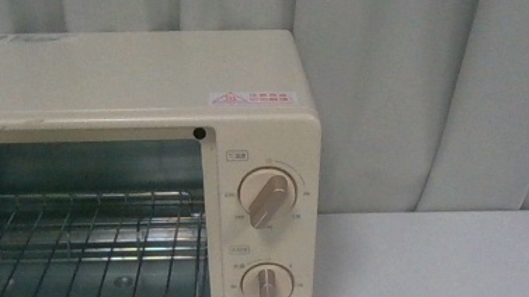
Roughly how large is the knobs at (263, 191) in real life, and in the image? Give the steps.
Real span: about 3.0 cm
Opposite edges: (249, 173), (278, 211)
Span in the image = sqrt((278 - 249)^2 + (211 - 173)^2) = 48 px
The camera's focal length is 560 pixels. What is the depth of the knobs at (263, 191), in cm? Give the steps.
Depth = focal length * real span / span in the image = 560 * 3.0 / 48 = 35.0 cm
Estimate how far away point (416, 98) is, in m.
0.535
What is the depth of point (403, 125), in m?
0.550
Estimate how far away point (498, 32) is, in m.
0.471
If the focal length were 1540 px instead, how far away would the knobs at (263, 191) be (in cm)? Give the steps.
Depth = focal length * real span / span in the image = 1540 * 3.0 / 48 = 96.2 cm
